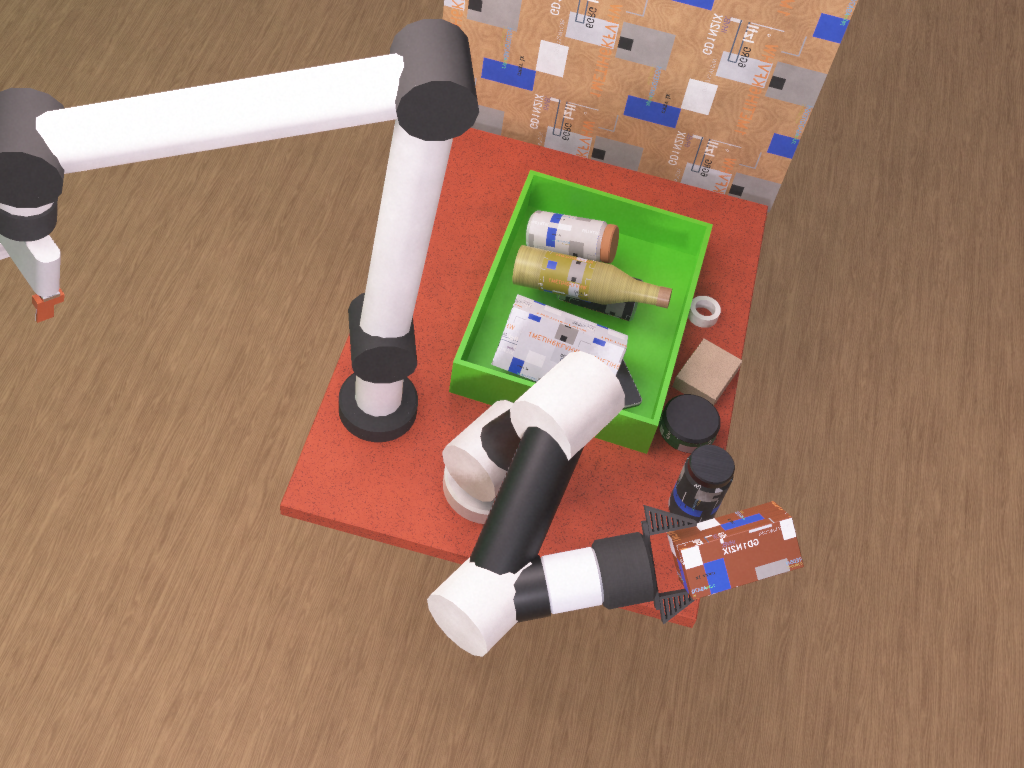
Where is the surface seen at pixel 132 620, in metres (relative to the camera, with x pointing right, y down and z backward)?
(-0.754, 0.470, -2.585)

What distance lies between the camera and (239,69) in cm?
349.4

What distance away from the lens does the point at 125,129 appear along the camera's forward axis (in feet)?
4.366

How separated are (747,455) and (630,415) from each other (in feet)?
4.046

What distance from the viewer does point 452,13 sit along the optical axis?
80.81 inches

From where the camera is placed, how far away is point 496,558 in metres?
1.490

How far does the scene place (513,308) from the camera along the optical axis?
1.821m

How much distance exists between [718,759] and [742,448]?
740mm

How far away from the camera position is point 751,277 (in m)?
2.088

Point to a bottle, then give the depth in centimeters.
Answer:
(583, 279), 189.4 centimeters

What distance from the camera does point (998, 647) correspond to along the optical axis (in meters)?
2.782

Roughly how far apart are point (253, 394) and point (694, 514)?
4.660ft

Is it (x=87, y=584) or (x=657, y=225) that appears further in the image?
(x=87, y=584)

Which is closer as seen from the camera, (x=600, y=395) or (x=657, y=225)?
(x=600, y=395)

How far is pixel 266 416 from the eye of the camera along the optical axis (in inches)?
113.77

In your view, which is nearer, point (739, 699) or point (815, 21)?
point (815, 21)

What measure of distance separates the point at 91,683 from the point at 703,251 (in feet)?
4.727

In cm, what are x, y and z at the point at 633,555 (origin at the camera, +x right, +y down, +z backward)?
(14.0, 19.7, -149.5)
